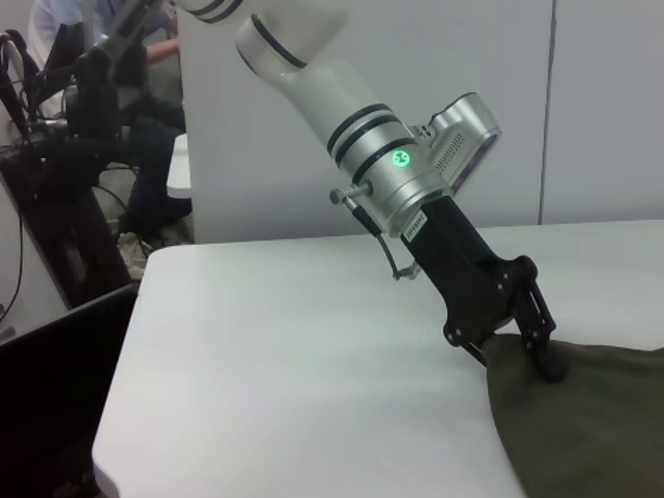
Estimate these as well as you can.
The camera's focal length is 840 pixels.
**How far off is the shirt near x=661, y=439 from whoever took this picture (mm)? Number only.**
543

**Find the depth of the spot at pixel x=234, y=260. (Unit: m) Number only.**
0.882

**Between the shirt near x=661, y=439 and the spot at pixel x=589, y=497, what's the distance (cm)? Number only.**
8.5

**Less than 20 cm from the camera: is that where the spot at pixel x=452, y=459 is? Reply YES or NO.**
NO

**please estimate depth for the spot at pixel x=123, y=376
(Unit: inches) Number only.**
25.9

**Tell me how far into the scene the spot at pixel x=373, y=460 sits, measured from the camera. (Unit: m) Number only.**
0.545

